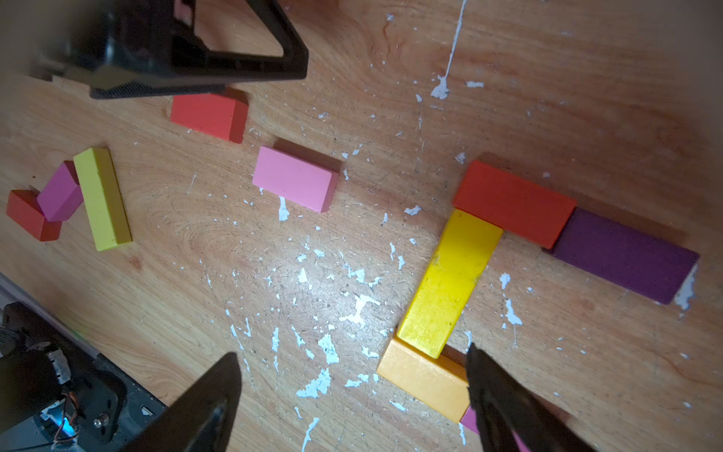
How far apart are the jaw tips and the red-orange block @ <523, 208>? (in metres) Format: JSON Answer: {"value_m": 0.125}
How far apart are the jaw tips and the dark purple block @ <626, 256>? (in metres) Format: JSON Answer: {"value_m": 0.155}
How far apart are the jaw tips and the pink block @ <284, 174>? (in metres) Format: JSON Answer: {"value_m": 0.132}
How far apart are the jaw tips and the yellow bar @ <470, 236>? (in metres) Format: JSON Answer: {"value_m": 0.103}
